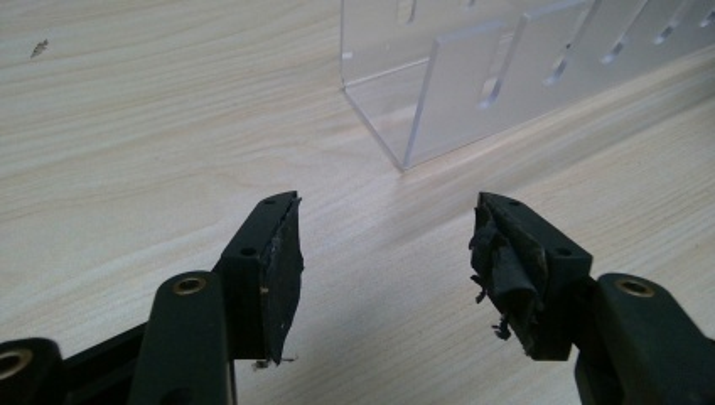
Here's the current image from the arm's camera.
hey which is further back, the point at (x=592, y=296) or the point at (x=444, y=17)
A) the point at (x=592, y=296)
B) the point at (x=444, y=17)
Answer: B) the point at (x=444, y=17)
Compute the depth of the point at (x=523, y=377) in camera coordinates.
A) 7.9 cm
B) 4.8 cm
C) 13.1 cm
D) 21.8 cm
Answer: C) 13.1 cm
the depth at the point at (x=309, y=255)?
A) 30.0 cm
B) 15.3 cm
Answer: B) 15.3 cm
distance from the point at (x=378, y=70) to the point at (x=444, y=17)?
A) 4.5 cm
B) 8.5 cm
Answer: A) 4.5 cm
